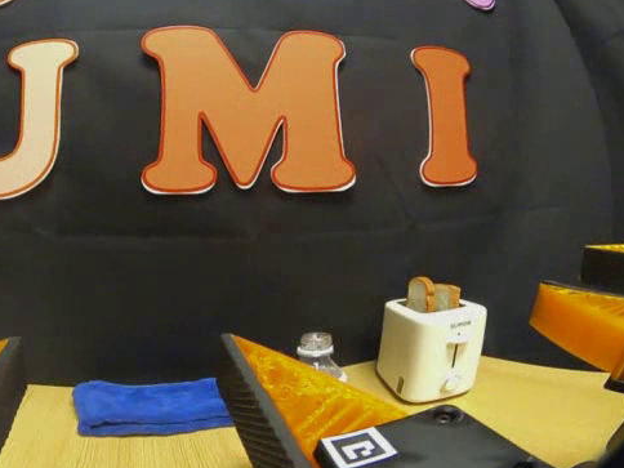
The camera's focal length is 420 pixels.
The Euclidean distance from the white toaster located at (431, 346) to the folded blue cloth located at (152, 406) measures 16.3 inches.
Relative to the camera, the folded blue cloth located at (152, 406) sits at a depth of 21.1 inches.
The white toaster located at (431, 346) appears at a camera distance of 22.9 inches.
The distance from the camera to the spot at pixel (448, 85) minus the distance to the spot at pixel (197, 438) comes out to 9.1 inches.
Of the spot at pixel (297, 396) and the spot at pixel (378, 56), the shallower in depth is the spot at pixel (297, 396).
The distance separating the spot at pixel (197, 438) and the spot at pixel (400, 31) is roughly 35.0 inches.
Seen from the camera, the spot at pixel (400, 31) lies at a depth of 30.1 inches.
The real-world distance between the spot at pixel (192, 306) and the spot at pixel (448, 85) is approximately 26.2 inches.
